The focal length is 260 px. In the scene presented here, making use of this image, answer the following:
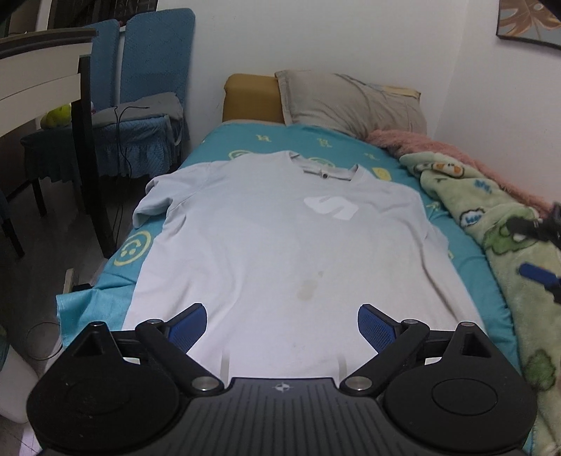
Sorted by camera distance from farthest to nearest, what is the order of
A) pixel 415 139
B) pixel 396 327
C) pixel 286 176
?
pixel 415 139 > pixel 286 176 > pixel 396 327

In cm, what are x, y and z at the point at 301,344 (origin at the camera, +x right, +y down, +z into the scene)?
(1.7, 9.5, 24.1)

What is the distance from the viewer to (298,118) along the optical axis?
0.920 metres

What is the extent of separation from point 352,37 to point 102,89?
1231 mm

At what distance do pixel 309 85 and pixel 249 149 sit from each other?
477 millimetres

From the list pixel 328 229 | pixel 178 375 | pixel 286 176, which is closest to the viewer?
pixel 178 375

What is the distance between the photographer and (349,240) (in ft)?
1.295

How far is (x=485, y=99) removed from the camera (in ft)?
2.526

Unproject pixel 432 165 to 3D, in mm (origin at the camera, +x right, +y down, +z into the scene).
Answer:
(457, -247, 680)

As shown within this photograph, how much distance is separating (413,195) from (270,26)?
3.244ft

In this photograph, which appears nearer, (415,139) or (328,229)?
(328,229)

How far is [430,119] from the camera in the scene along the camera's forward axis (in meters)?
1.124

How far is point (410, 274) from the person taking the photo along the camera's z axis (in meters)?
0.356

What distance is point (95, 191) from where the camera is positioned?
653mm

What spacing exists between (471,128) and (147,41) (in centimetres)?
157.9

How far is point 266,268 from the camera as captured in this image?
0.316 metres

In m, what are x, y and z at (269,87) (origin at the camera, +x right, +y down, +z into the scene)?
(-0.057, -0.666, 0.955)

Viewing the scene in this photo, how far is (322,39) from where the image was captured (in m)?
0.903

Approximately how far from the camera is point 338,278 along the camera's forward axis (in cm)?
32.2

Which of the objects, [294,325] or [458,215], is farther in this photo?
[458,215]

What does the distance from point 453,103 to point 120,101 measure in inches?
66.55

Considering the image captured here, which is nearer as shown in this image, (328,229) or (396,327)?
(396,327)

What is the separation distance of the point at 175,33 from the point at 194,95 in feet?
1.164
